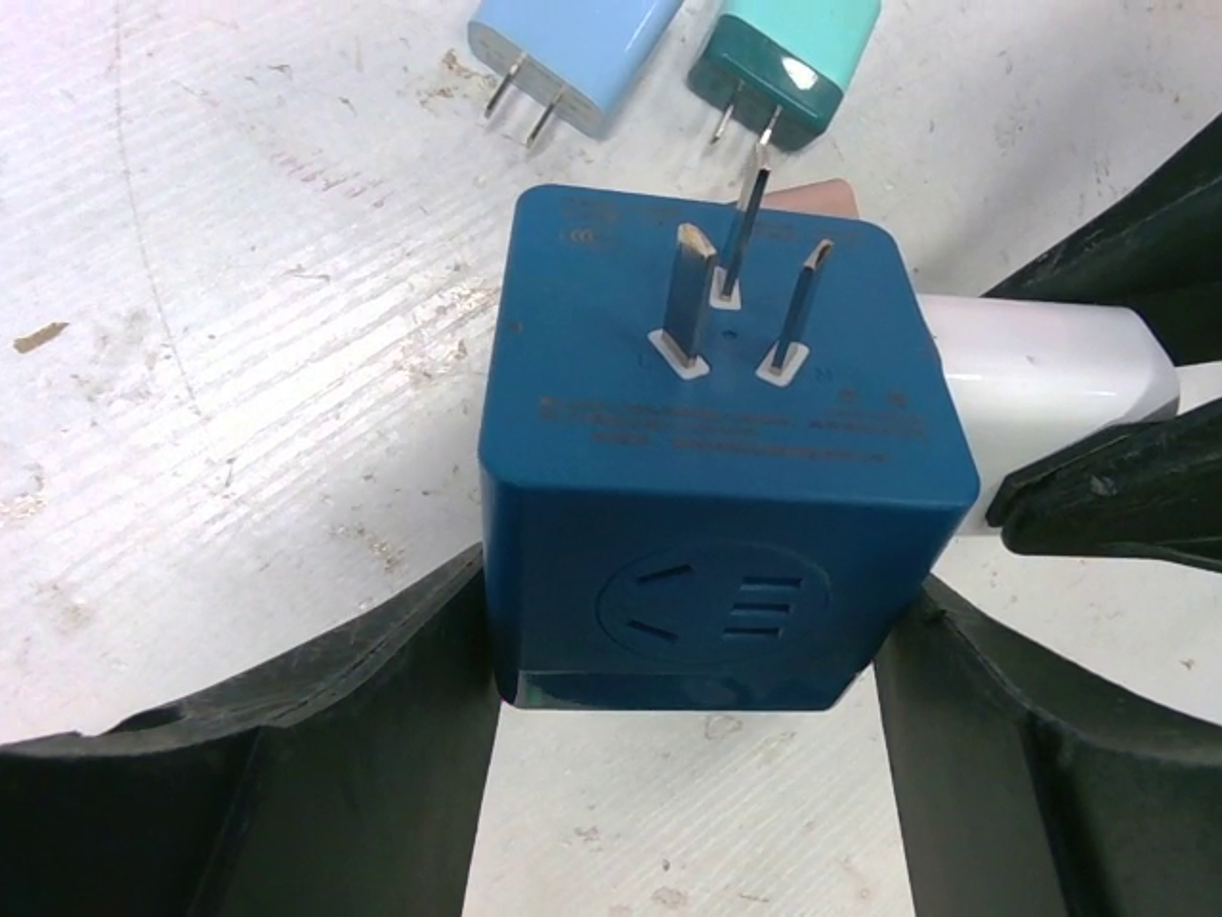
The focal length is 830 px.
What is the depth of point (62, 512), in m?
0.208
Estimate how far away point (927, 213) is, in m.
0.274
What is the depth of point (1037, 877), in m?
0.068
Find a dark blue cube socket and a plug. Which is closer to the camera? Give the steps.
Dark blue cube socket: at (722, 511), depth ≈ 9.4 cm
Plug: at (774, 71), depth ≈ 22.7 cm
Comparison: 9.4 < 22.7
Answer: dark blue cube socket
